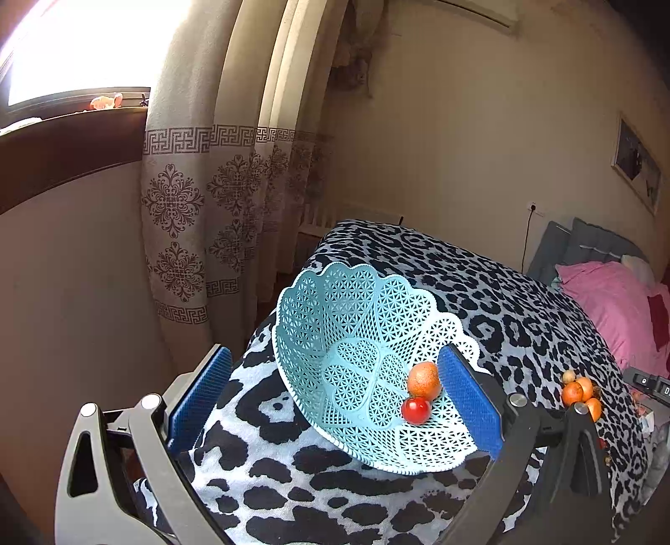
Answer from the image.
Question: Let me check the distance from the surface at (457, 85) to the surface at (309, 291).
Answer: Approximately 1.782 metres

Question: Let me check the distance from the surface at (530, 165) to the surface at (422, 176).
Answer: Approximately 0.849 metres

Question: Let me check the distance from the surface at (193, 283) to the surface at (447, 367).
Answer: Approximately 0.559 metres

